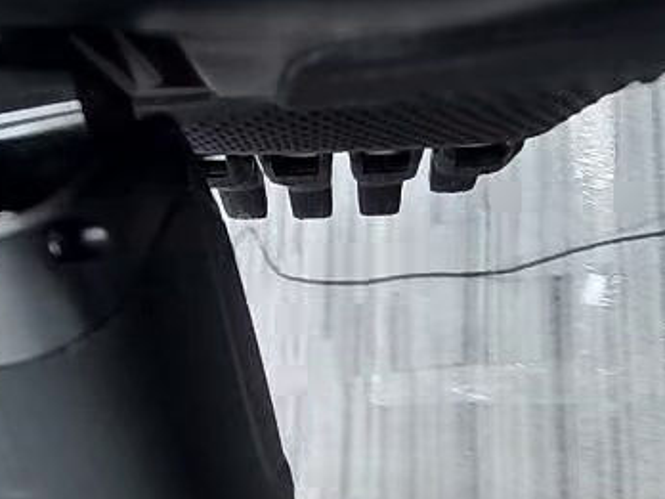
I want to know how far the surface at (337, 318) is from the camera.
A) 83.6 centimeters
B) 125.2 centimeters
B

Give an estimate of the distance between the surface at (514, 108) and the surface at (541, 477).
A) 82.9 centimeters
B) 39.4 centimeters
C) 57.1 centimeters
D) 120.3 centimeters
A

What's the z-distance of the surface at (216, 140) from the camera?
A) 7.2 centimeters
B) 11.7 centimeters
A

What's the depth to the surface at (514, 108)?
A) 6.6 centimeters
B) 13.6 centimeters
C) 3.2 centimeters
A

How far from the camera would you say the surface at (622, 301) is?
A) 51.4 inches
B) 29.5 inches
B

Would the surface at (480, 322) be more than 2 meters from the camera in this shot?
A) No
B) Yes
A

